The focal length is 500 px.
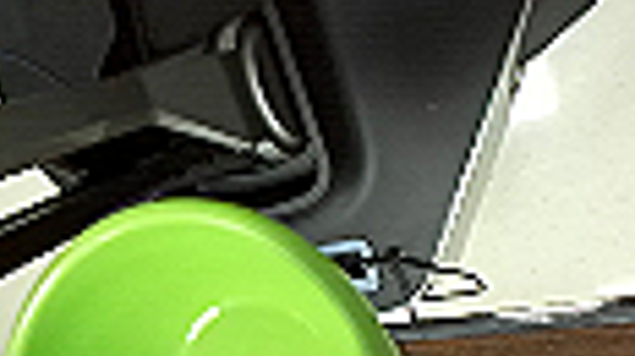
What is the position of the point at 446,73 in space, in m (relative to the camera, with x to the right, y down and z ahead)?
(0.103, -0.083, 0.404)

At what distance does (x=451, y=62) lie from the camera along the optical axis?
40.2cm

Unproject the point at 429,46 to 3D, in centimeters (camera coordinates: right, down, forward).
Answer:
(9.0, -10.6, 40.5)

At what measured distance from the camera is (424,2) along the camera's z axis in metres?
0.402

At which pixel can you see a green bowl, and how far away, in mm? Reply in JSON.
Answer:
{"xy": [199, 347], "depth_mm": 192}

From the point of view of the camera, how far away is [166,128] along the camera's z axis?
0.339 metres

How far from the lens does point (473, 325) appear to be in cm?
79.9

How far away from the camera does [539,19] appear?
1.345ft

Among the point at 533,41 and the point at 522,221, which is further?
the point at 522,221

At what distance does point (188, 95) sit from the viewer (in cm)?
33.7

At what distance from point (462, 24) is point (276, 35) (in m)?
0.148

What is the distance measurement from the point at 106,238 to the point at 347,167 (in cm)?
29.2

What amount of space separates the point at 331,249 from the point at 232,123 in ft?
0.529

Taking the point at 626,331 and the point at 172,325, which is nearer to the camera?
the point at 172,325

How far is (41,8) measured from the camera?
571 millimetres

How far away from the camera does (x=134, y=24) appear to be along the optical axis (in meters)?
0.550

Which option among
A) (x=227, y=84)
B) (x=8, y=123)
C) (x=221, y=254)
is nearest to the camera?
(x=221, y=254)

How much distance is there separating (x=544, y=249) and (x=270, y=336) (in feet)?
2.129
